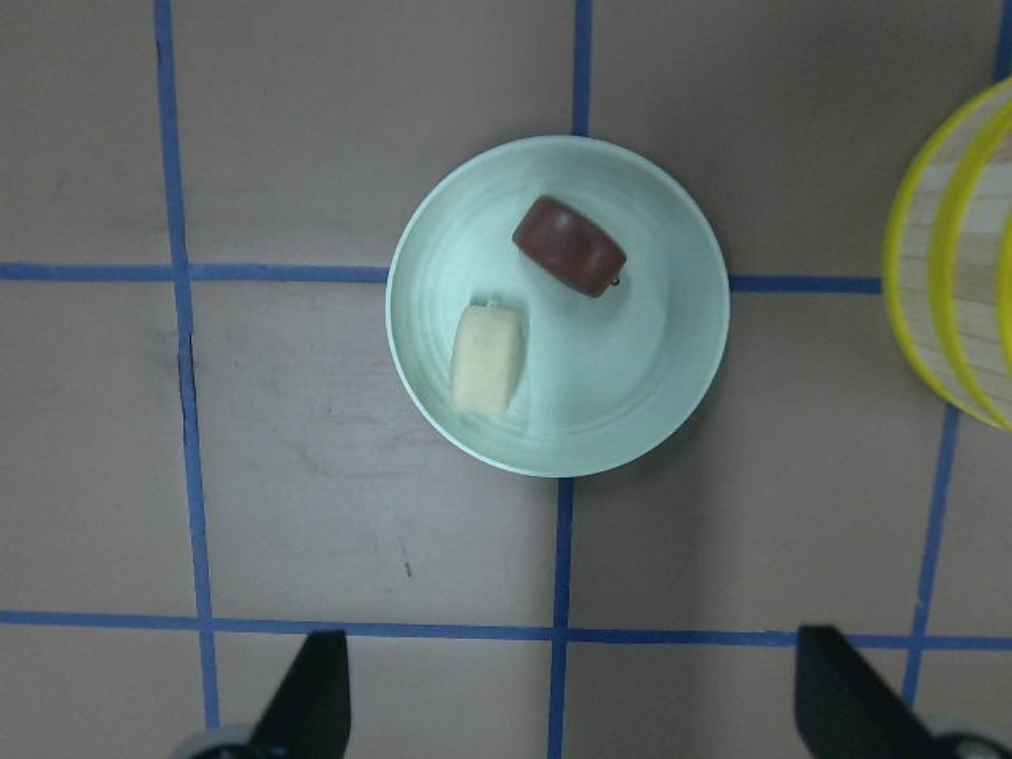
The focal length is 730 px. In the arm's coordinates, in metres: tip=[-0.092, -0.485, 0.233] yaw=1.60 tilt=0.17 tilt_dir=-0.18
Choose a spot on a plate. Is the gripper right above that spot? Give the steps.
Plate: at (620, 364)
Going straight down, the gripper lands at: (548, 355)
Error right in the image ≈ 0.041 m
Error up in the image ≈ -0.003 m
Image right, in the arm's axes = (cos(yaw), sin(yaw)) = (cos(1.60), sin(1.60)) = (-0.029, 1.000)
Image up, in the arm's axes = (-sin(yaw), cos(yaw)) = (-1.000, -0.029)
Move = error right * image right + error up * image up = 0.041 * (-0.029, 1.000) + (-0.003) * (-1.000, -0.029) = (0.002, 0.041) m
New position = tip + move = (-0.092, -0.485) + (0.002, 0.041) = (-0.090, -0.444) m
Distance to move = sqrt(0.002^2 + 0.041^2) = 0.041 m
Lined up (within 0.02 m)? 0.041 >= 0.02, so no
